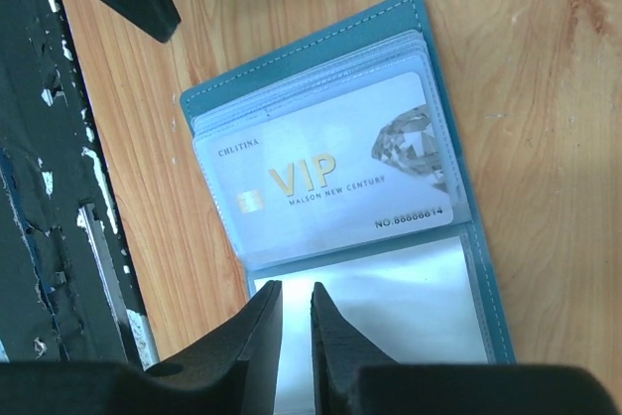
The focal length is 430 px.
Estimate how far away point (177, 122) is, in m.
0.189
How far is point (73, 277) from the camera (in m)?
0.241
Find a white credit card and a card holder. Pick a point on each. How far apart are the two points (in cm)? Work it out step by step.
White credit card: at (330, 183), depth ≈ 16.0 cm
Card holder: at (327, 143), depth ≈ 15.5 cm
Gap across the image ≈ 1.4 cm
Depth gap = 16.0 - 15.5 = 0.5 cm
Total distance = √(gap across the image² + depth gap²) = √(1.4² + 0.5²) = 1.5 cm
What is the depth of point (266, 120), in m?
0.160
